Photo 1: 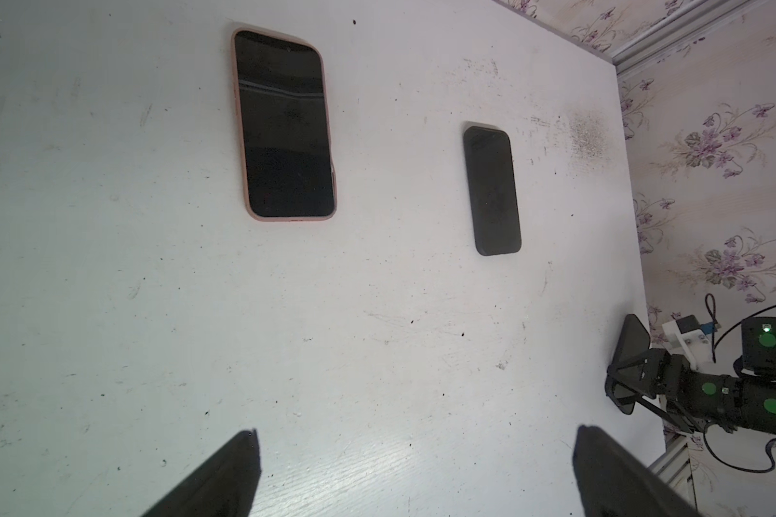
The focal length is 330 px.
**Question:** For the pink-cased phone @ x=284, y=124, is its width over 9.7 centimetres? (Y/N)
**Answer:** N

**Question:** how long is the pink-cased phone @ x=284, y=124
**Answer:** 15 centimetres

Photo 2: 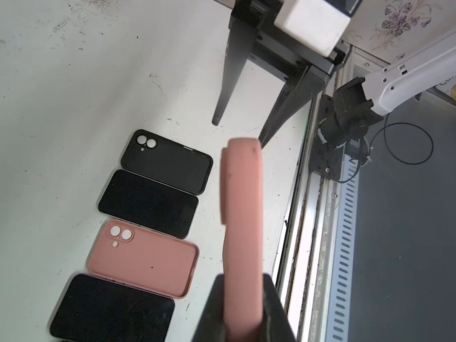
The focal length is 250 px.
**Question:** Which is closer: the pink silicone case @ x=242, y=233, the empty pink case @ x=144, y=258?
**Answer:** the pink silicone case

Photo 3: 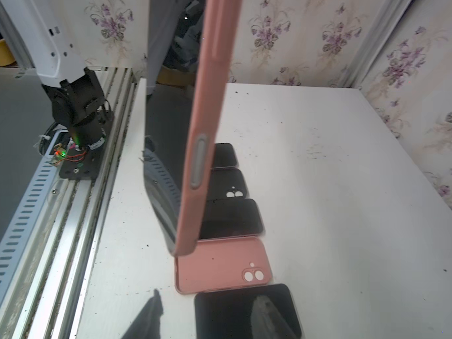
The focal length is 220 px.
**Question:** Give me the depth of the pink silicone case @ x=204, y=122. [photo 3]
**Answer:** 7 centimetres

